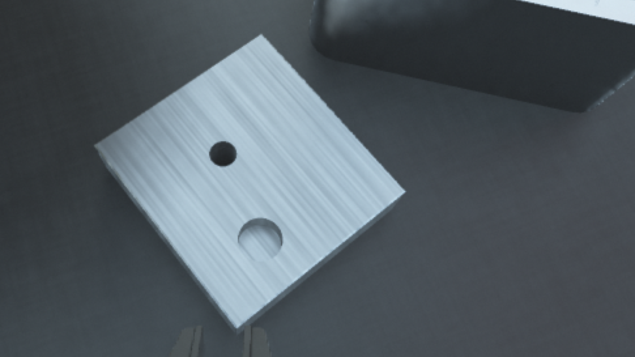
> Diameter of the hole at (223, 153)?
Approximately 0.3in
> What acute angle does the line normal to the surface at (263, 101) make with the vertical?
Approximately 0 degrees
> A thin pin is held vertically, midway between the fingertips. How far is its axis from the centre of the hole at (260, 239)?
Approximately 1.1in
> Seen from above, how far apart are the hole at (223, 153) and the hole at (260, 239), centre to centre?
Approximately 1.0in
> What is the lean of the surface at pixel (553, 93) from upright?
Approximately 0 degrees
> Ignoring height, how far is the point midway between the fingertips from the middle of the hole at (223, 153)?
Approximately 2.0in
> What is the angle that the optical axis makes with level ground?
Approximately 68 degrees
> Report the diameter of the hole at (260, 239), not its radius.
Approximately 0.5in
